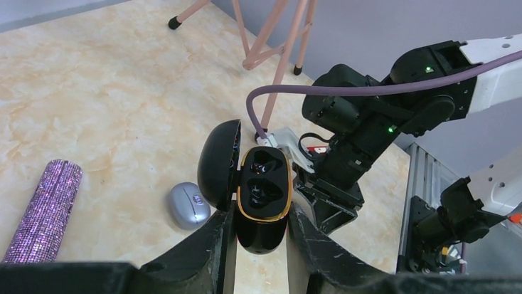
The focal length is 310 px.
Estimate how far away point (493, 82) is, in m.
0.30
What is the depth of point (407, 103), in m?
0.32
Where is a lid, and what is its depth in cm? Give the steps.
Pixel: (218, 161)
Edges: (199, 163), (238, 165)
Size in pixels = √((238 - 199)² + (165 - 163)²) = 39 px
Physical size ≈ 1.6 cm
Depth = focal length × physical size / size in pixels = 310 × 1.6 / 39 = 12.7 cm
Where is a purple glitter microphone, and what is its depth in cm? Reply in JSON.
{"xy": [34, 245], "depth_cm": 27.4}
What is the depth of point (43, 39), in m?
0.46
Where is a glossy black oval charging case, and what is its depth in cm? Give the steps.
Pixel: (260, 184)
Edges: (218, 209), (285, 156)
Size in pixels = √((285 - 218)² + (209 - 156)²) = 85 px
Physical size ≈ 3.8 cm
Depth = focal length × physical size / size in pixels = 310 × 3.8 / 85 = 13.9 cm
